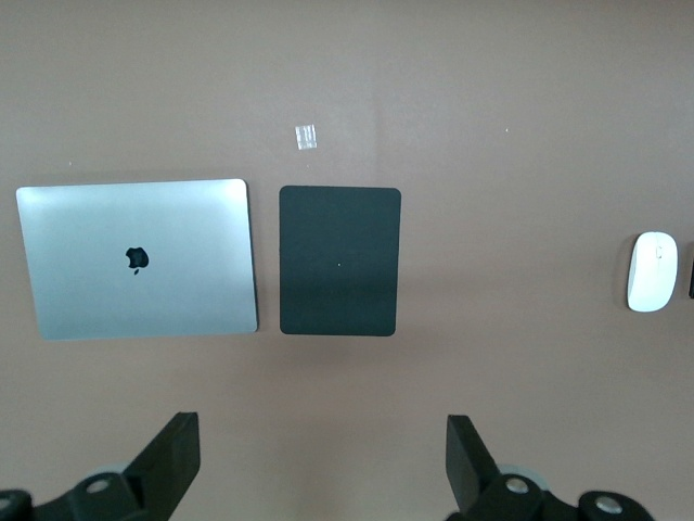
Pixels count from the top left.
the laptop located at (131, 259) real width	20.9 cm.
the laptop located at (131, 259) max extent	30.5 cm.
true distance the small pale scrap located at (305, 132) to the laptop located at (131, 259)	29.0 cm.
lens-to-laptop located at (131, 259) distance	56.7 cm.
